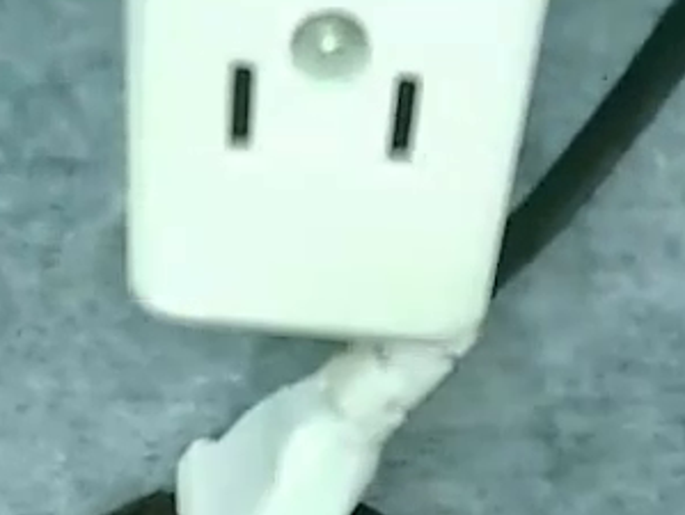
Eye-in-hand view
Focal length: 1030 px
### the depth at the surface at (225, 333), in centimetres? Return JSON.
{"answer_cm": 11.5}

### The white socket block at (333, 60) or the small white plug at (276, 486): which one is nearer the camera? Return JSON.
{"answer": "white socket block"}

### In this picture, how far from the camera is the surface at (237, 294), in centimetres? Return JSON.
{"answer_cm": 8.3}

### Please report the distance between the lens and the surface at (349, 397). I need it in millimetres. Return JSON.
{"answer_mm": 95}

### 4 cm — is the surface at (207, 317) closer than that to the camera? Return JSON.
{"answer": false}

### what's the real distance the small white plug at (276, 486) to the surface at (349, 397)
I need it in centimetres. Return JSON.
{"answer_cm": 1.4}

